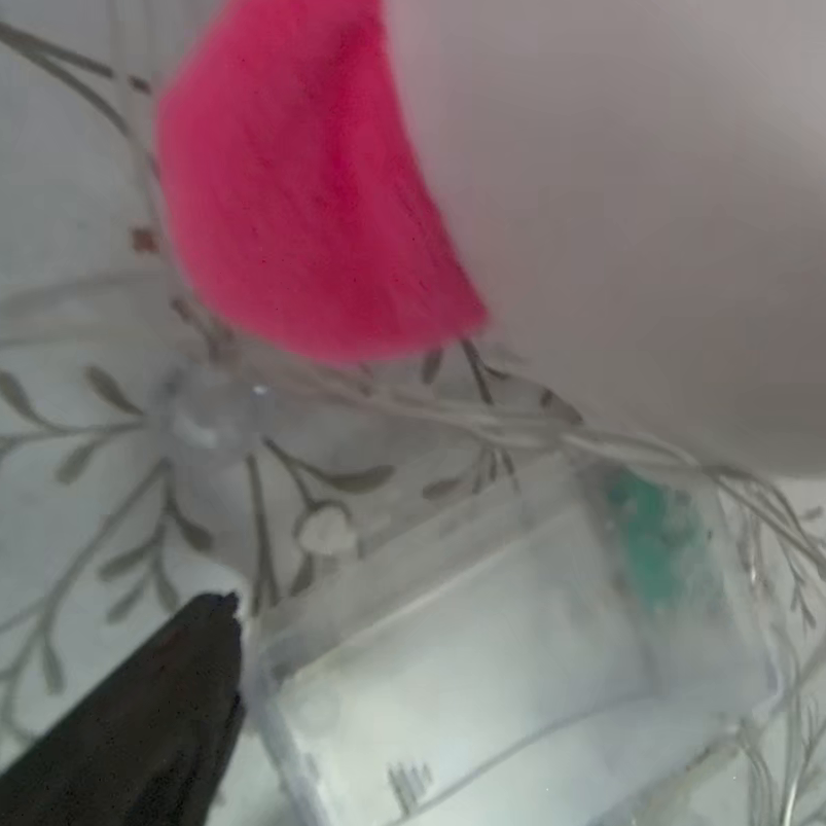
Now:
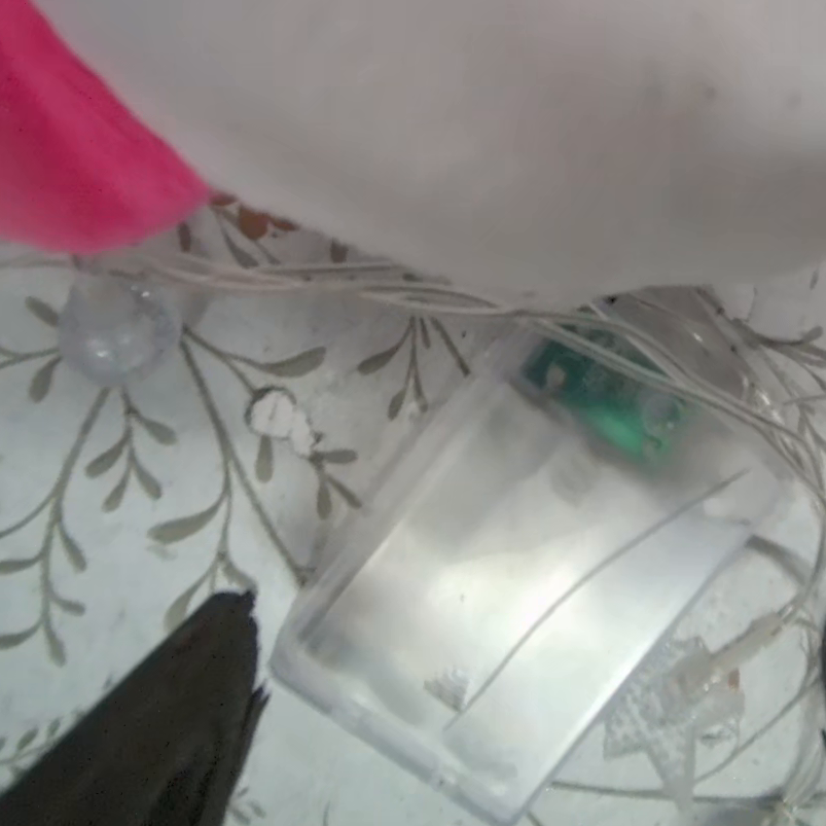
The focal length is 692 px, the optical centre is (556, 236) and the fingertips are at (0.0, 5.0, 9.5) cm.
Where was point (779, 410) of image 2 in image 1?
[773, 581]
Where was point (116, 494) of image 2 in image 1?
[126, 604]
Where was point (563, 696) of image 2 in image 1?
[525, 821]
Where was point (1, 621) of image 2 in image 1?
out of view
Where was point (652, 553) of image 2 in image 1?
[648, 706]
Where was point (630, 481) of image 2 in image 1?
[643, 624]
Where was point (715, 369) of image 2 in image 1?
[735, 532]
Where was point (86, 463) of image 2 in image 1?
[101, 563]
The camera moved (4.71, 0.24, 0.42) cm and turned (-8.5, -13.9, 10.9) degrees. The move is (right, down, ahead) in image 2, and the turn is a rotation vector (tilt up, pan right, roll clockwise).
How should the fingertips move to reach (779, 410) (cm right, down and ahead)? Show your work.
In image 1: (773, 581)
Lens distortion: small
Without the rotation = (773, 581) rotated by (8.5, 13.9, -10.9) degrees = (1015, 429)
Shift in x = 1015 − 779 = 236 px
Pixels from centre = 1015 − 556 = 459 px
Depth = (focal length × move right − pixels from centre × move ahead) / shift = (692 × 4.71 − 459 × 0.42) / 236 = (3259.32 − 192.78) / 236 = 3066.54 / 236 = 13.0 cm
Right of the camera ≈ 4.2 cm
Down from the camera ≈ 3.1 cm
Offset = (right, down, depth) − fingertips = (4.2, 3.1, 13.0) − (0.0, 5.0, 9.5) = (4.2, -1.9, 3.5) cm
Is that point where the fingertips would close? no
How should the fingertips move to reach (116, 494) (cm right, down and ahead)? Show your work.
In image 1: (126, 604)
Lens distortion: small
Without the rotation = (126, 604) rotated by (8.5, 13.9, -10.9) degrees = (404, 501)
Shift in x = 404 − 116 = 288 px
Pixels from centre = 404 − 556 = -152 px
Depth = (focal length × move right − pixels from centre × move ahead) / shift = (692 × 4.71 − (-152) × 0.42) / 288 = (3259.32 − (-63.84)) / 288 = 3323.16 / 288 = 11.5 cm
Right of the camera ≈ -7.3 cm
Down from the camera ≈ 4.0 cm
Offset = (right, down, depth) − fingertips = (-7.3, 4.0, 11.5) − (0.0, 5.0, 9.5) = (-7.3, -1.0, 2.0) cm
Is that point where the fingertips would close? no
